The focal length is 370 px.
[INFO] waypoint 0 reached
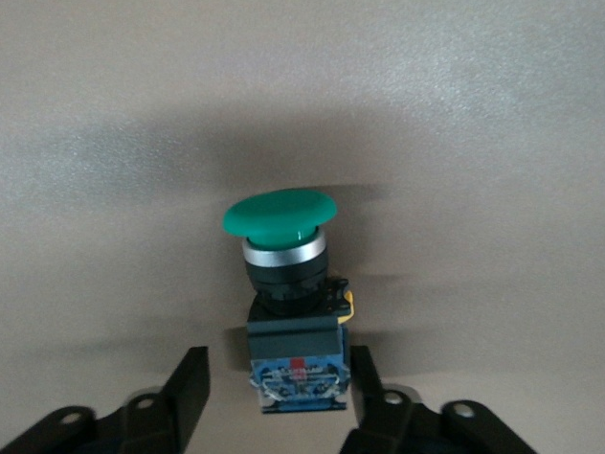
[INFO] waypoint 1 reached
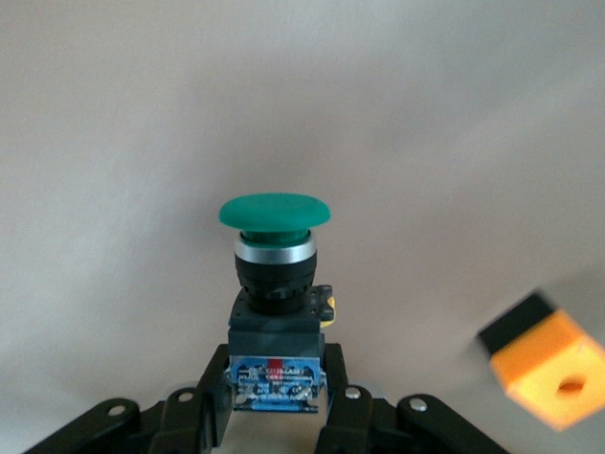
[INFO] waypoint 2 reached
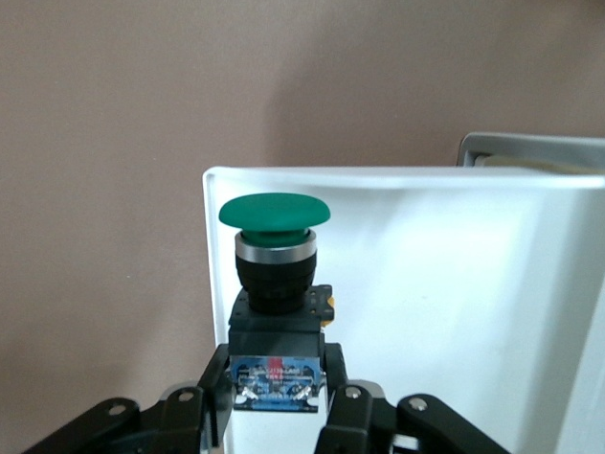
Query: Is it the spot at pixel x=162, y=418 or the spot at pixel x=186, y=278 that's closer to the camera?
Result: spot at pixel x=162, y=418
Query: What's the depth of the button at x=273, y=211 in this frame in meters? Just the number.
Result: 0.13
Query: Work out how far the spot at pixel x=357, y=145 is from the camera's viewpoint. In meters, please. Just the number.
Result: 0.29
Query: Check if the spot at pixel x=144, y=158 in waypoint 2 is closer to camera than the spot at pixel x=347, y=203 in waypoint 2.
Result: No
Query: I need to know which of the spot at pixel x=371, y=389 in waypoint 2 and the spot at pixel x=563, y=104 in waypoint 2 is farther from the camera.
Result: spot at pixel x=563, y=104 in waypoint 2
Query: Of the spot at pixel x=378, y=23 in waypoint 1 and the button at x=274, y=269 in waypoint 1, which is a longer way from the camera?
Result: spot at pixel x=378, y=23 in waypoint 1
